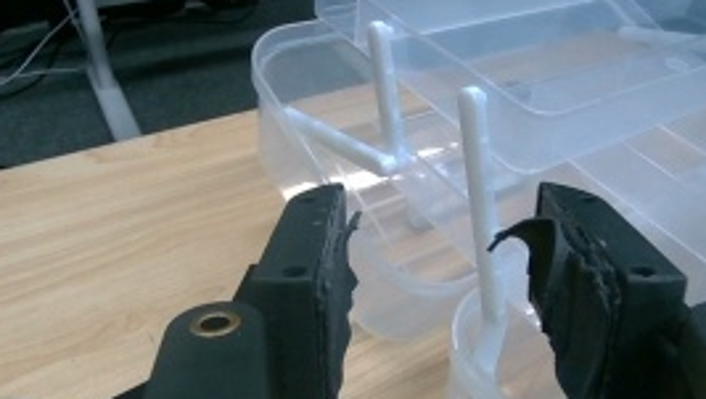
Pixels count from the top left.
Euclidean distance the point at (302, 11) to the white hinge post at (477, 207) (mm): 2190
the white hinge post at (477, 207) vs the point at (694, 178) nearer: white hinge post at (477, 207)
range to the point at (183, 204) (mm): 437
far object the point at (395, 107) vs the point at (38, 236): point at (38, 236)
the point at (302, 11) depth from viewpoint (mm): 2266
the point at (572, 342) distance to camera (mm): 90
the point at (572, 276) camera distance (mm): 90
